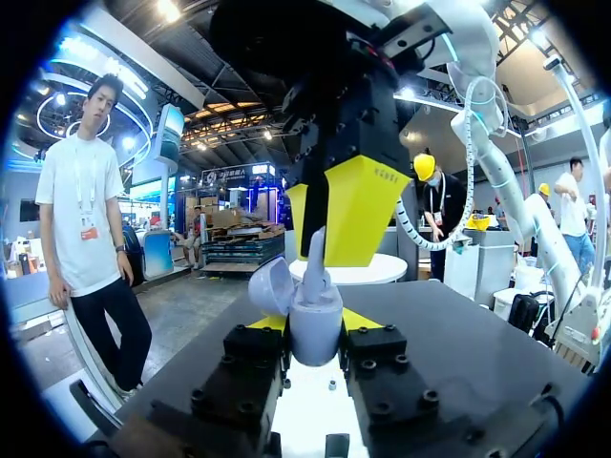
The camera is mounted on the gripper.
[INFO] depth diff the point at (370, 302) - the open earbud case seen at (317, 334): 0.419 metres
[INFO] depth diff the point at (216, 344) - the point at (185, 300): -1.574 metres
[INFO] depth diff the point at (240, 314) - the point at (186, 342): -0.702 metres
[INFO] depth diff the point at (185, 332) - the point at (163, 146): -0.903 metres
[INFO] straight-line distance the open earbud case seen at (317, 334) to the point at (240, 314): 0.423 metres
